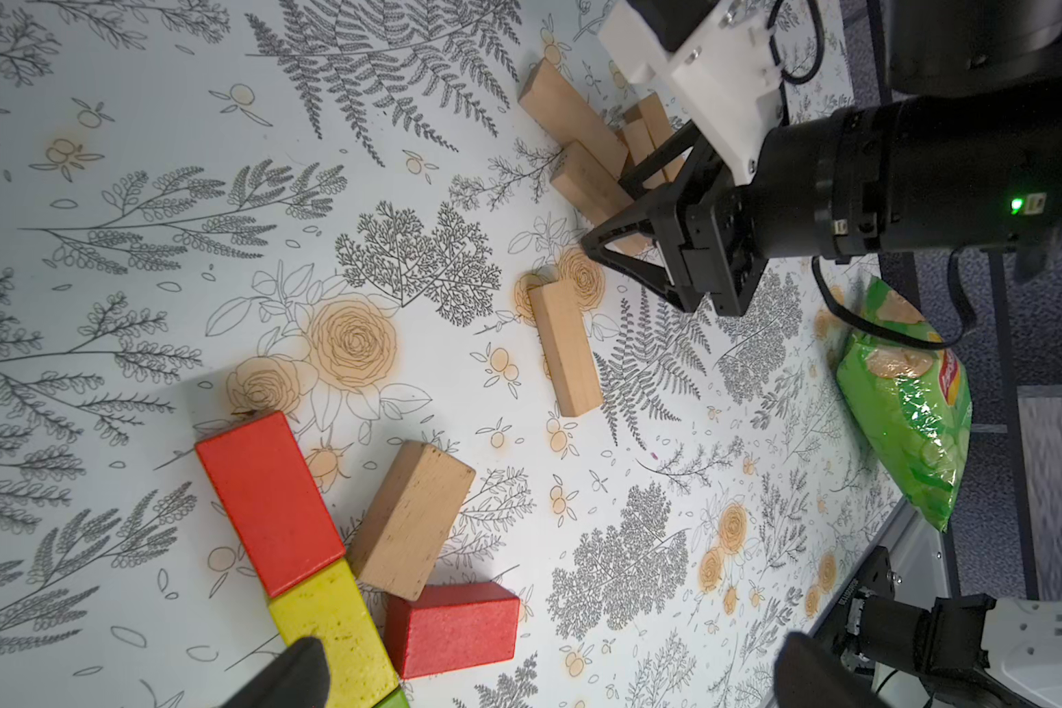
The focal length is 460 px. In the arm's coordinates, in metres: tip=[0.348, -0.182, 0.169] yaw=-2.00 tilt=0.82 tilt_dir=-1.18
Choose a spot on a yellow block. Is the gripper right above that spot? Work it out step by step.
Yellow block: pixel (320, 607)
Spot straight below the gripper: (374, 550)
Offset right in the image ≈ -0.019 m
Offset up in the image ≈ -0.018 m
Image right, in the arm's axes = (cos(yaw), sin(yaw)) = (cos(-2.00), sin(-2.00)) = (-0.416, -0.909)
Image up, in the arm's axes = (-sin(yaw), cos(yaw)) = (0.909, -0.416)
Move = offset right × image right + offset up × image up = -0.019 × (-0.416, -0.909) + (-0.018) × (0.909, -0.416) = (-0.008, 0.025) m
Goal = tip + move = (0.348, -0.182) + (-0.008, 0.025) = (0.340, -0.157) m
Length of the move = √((-0.008)² + 0.025²) = 0.026 m
Lined up (within 0.02 m)? 0.026 ≥ 0.02, so no
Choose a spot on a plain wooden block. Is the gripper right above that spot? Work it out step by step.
Plain wooden block: pixel (411, 513)
Spot straight below the gripper: (374, 550)
Offset right in the image ≈ 0.016 m
Offset up in the image ≈ 0.013 m
Image right, in the arm's axes = (cos(yaw), sin(yaw)) = (cos(-2.00), sin(-2.00)) = (-0.416, -0.909)
Image up, in the arm's axes = (-sin(yaw), cos(yaw)) = (0.909, -0.416)
Move = offset right × image right + offset up × image up = 0.016 × (-0.416, -0.909) + 0.013 × (0.909, -0.416) = (0.005, -0.020) m
Goal = tip + move = (0.348, -0.182) + (0.005, -0.020) = (0.353, -0.202) m
Length of the move = √(0.005² + (-0.020)²) = 0.021 m
Lined up (within 0.02 m)? 0.021 ≥ 0.02, so no
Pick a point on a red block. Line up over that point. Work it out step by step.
Red block: pixel (266, 487)
Spot straight below the gripper: (374, 550)
Offset right in the image ≈ -0.040 m
Offset up in the image ≈ 0.027 m
Image right, in the arm's axes = (cos(yaw), sin(yaw)) = (cos(-2.00), sin(-2.00)) = (-0.416, -0.909)
Image up, in the arm's axes = (-sin(yaw), cos(yaw)) = (0.909, -0.416)
Move = offset right × image right + offset up × image up = -0.040 × (-0.416, -0.909) + 0.027 × (0.909, -0.416) = (0.041, 0.025) m
Goal = tip + move = (0.348, -0.182) + (0.041, 0.025) = (0.389, -0.157) m
Length of the move = √(0.041² + 0.025²) = 0.048 m
Lined up before the move (within 0.02 m)? 0.048 ≥ 0.02, so no
